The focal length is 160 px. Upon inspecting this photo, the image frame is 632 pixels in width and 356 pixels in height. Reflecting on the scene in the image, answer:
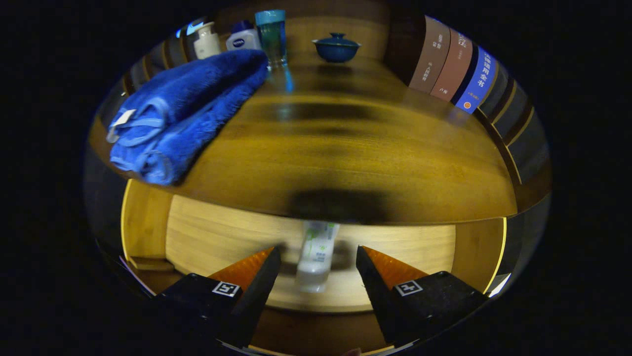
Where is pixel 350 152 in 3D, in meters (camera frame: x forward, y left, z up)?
(0.095, -0.019, 0.023)

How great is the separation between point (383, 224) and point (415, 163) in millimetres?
52

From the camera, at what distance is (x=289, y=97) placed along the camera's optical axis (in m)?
0.123

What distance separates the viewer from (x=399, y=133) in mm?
104

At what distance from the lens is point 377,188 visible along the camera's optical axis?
0.084 m

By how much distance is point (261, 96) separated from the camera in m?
0.126

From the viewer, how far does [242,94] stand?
0.368 ft

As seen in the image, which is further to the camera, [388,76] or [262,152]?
[388,76]

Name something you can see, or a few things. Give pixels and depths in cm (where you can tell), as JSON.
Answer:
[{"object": "wooden countertop", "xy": [345, 158], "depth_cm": 9.3}, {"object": "white tube", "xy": [316, 254]}, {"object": "folded blue towel", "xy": [183, 113]}, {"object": "clear teal tumbler", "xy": [271, 37]}, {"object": "drawer", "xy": [395, 246], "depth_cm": 12.9}, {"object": "blue lidded bowl", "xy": [336, 48]}]

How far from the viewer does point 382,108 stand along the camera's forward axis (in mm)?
117

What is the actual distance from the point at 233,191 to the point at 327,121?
82mm

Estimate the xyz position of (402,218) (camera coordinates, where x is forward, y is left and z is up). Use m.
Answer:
(0.076, -0.044, -0.020)

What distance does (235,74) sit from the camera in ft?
0.304

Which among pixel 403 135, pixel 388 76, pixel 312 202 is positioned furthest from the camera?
pixel 388 76

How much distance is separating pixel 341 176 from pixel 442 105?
186 millimetres

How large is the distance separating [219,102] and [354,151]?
11.2 cm

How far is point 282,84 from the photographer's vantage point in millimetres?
137

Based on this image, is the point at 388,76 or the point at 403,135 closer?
the point at 403,135
